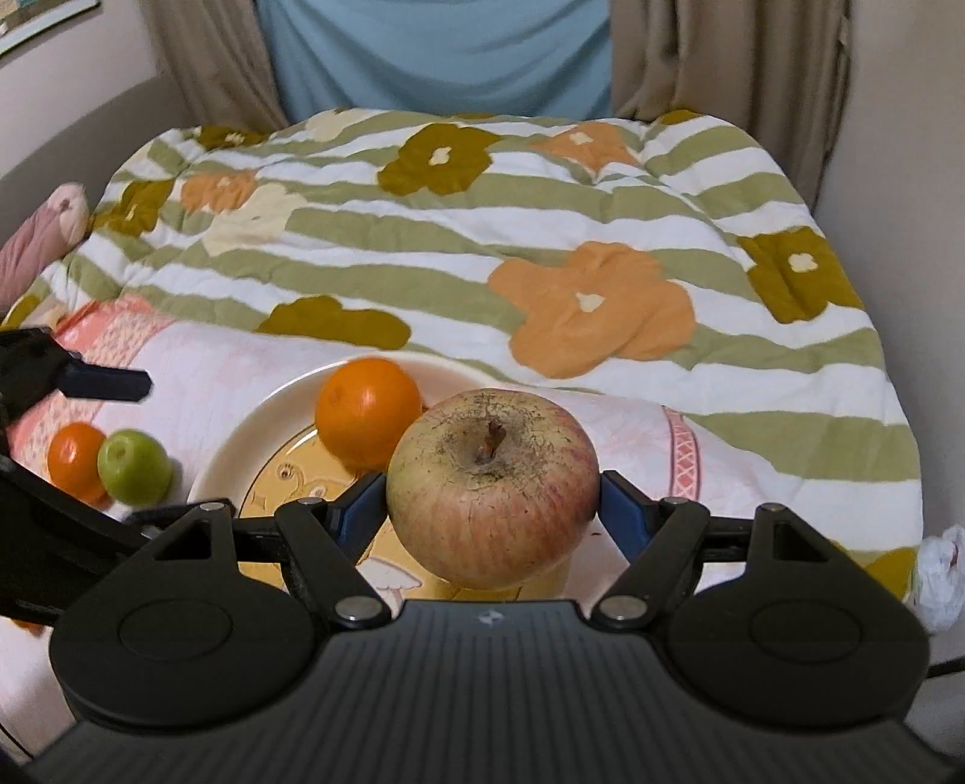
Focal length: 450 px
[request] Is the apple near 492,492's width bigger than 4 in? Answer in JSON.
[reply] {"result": false}
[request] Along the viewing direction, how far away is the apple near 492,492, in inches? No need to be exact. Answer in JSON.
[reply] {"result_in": 5}
